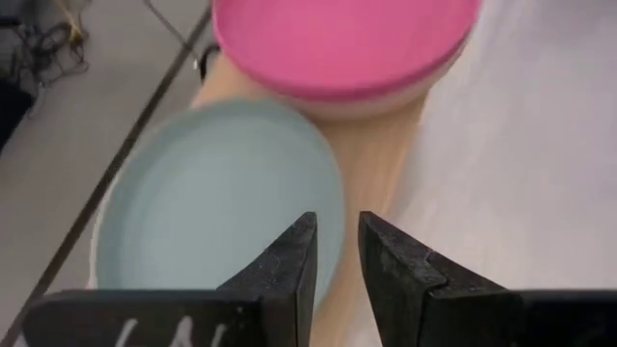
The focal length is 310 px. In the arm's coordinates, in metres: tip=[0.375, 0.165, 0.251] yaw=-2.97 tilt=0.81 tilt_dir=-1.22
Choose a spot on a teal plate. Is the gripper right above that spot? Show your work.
Teal plate: pixel (223, 201)
Spot straight below the gripper: (357, 272)
Offset right in the image ≈ -0.097 m
Offset up in the image ≈ 0.054 m
Image right, in the arm's axes = (cos(yaw), sin(yaw)) = (cos(-2.97), sin(-2.97)) = (-0.985, -0.171)
Image up, in the arm's axes = (-sin(yaw), cos(yaw)) = (0.171, -0.985)
Move = offset right × image right + offset up × image up = -0.097 × (-0.985, -0.171) + 0.054 × (0.171, -0.985) = (0.105, -0.037) m
New position = tip + move = (0.375, 0.165) + (0.105, -0.037) = (0.480, 0.128) m
Length of the move = √(0.105² + (-0.037)²) = 0.111 m
Lined up (within 0.02 m)? 0.111 ≥ 0.02, so no
